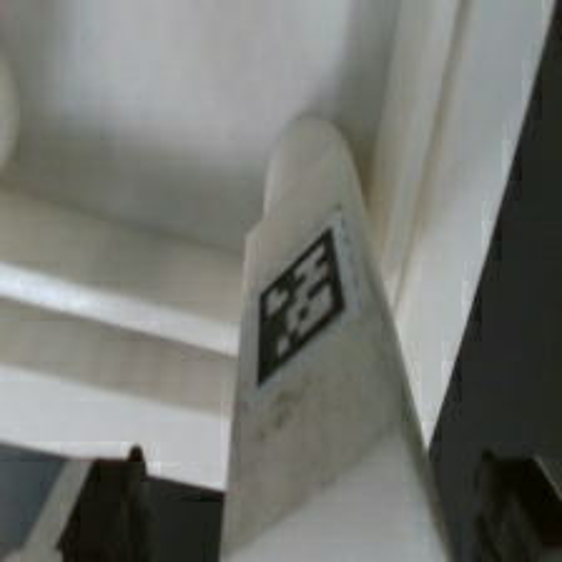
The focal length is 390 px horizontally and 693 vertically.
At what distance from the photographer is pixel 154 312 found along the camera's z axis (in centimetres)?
12.5

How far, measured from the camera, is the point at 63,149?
133mm

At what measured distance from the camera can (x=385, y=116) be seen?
129mm

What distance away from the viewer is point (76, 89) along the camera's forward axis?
0.128m

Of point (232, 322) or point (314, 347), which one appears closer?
point (314, 347)

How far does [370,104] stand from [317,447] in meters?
0.087

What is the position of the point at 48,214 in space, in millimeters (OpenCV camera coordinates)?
(-80, -12, 135)

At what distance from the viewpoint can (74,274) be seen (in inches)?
4.85

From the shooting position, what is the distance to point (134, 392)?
0.132 m

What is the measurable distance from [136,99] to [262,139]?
41mm

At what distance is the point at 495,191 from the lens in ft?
0.358

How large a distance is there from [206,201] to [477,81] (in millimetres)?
87

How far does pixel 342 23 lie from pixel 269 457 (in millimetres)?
86

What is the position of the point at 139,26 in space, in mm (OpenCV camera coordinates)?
(-45, -43, 122)

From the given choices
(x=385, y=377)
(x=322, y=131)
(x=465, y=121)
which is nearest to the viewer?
(x=385, y=377)

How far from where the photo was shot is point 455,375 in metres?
0.166

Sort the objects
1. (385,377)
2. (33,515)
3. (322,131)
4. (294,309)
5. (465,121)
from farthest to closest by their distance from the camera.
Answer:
(33,515) → (322,131) → (465,121) → (294,309) → (385,377)

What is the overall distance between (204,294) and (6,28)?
76 millimetres

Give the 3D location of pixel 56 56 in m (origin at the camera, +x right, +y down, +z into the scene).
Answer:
(-0.072, -0.039, 0.125)

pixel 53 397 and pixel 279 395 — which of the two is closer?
pixel 279 395

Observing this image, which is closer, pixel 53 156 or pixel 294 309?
pixel 294 309

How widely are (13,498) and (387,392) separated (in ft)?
0.635

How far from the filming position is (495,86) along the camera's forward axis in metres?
0.101
